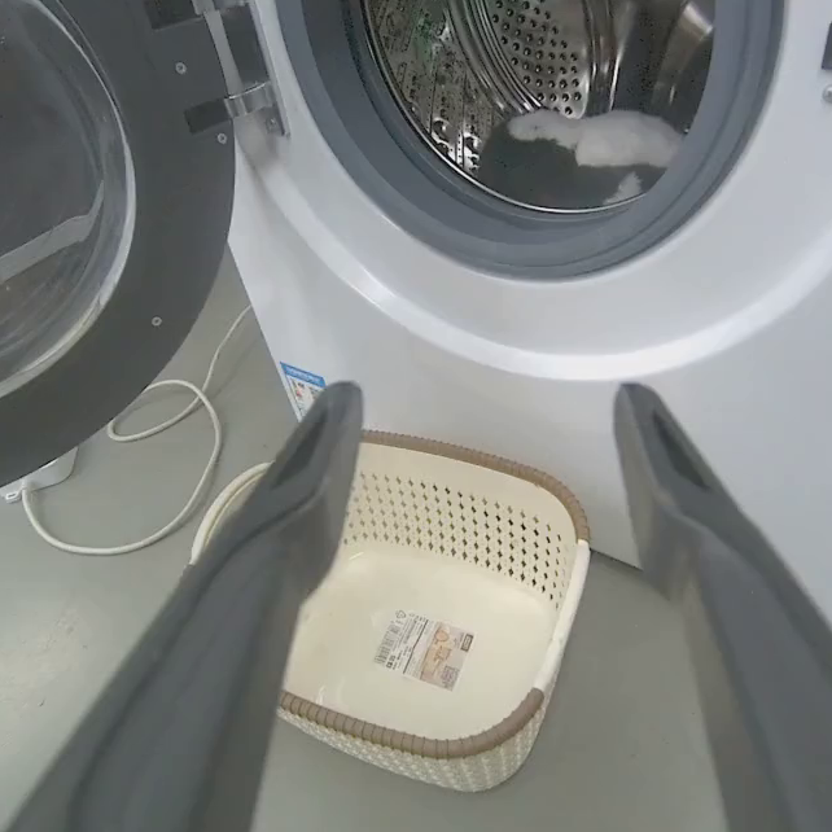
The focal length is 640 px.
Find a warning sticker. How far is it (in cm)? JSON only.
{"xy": [424, 647], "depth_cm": 58.1}
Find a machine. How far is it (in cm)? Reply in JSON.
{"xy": [591, 145], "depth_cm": 56.3}
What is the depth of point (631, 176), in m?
0.511
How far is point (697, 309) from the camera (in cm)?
41.1
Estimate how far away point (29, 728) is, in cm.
57.0
